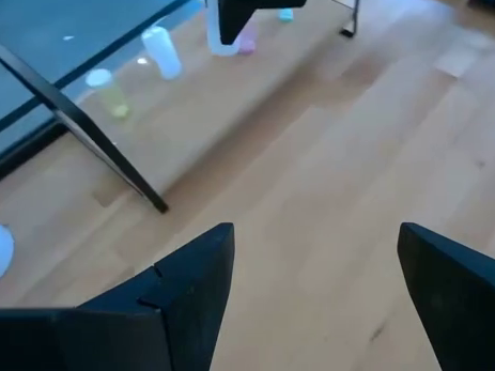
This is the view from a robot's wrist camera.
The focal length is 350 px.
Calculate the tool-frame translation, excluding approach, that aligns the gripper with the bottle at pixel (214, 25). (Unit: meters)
left: 0.078 m; up: 0.084 m
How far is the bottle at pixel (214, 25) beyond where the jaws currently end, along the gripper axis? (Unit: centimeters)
26.9 cm
